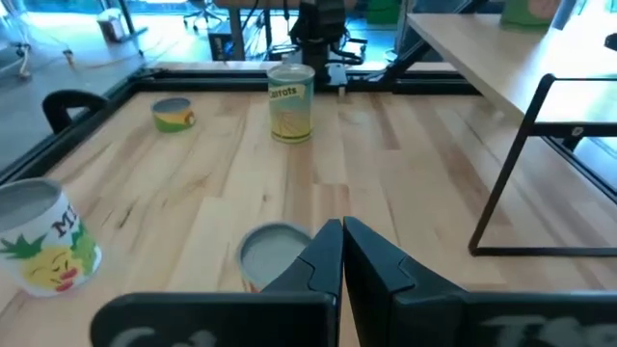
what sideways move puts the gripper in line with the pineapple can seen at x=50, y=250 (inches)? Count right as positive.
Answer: -8.7
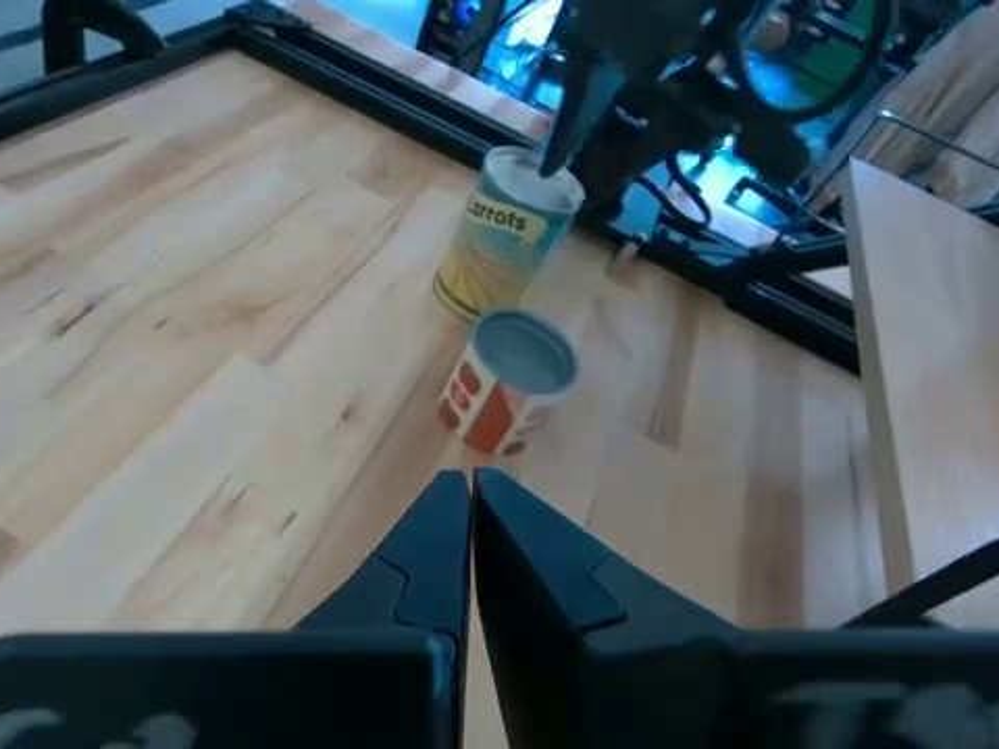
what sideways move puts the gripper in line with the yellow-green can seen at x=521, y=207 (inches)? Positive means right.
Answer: +2.2
